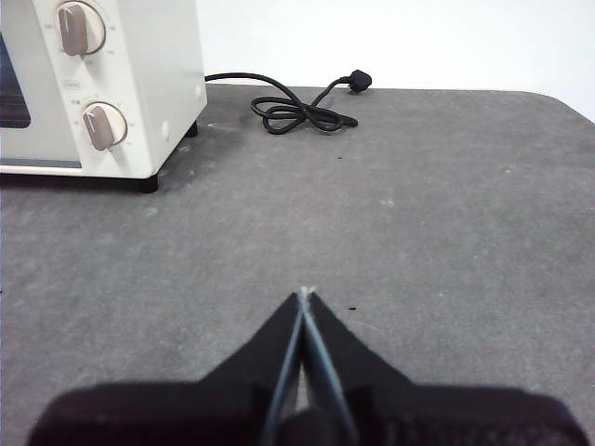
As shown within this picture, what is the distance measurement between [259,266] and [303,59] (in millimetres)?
479

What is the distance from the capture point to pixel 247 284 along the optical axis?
30.7 centimetres

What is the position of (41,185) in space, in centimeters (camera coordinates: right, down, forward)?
(-26.1, -3.6, 41.8)

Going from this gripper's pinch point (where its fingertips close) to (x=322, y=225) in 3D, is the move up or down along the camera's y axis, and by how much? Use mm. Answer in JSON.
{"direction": "up", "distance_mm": 23}

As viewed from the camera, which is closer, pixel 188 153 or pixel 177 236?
pixel 177 236

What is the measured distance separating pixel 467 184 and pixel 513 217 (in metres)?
0.067

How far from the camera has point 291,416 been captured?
10.3 cm

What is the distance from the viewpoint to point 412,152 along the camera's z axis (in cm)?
50.6

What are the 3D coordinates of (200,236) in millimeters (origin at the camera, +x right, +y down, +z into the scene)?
(-89, 13, 356)

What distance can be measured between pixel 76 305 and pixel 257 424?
0.271m

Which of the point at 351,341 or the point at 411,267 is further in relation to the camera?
the point at 411,267

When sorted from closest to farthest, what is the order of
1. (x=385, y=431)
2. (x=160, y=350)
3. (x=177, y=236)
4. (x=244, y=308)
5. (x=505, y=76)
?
(x=385, y=431), (x=160, y=350), (x=244, y=308), (x=177, y=236), (x=505, y=76)

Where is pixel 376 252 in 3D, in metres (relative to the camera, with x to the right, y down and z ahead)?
(0.059, 0.025, 0.343)

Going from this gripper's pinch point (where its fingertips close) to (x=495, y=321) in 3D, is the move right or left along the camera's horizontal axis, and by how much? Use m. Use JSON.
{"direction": "right", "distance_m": 0.128}

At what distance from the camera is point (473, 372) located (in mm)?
250

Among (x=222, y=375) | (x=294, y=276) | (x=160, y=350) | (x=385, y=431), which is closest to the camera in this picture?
(x=385, y=431)

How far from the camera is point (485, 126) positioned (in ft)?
1.905

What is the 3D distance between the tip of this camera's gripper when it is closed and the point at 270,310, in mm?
158

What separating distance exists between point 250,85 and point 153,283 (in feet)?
1.626

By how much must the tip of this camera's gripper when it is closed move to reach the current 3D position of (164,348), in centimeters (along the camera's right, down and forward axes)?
(-8.6, 5.2, 12.4)

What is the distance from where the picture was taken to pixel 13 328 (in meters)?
0.267

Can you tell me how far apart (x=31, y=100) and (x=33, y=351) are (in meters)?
0.210

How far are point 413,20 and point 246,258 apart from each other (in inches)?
20.28

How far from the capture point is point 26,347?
0.256 m

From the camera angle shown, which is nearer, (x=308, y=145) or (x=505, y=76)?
(x=308, y=145)

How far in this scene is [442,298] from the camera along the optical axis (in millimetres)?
300

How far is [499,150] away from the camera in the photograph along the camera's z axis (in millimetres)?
513
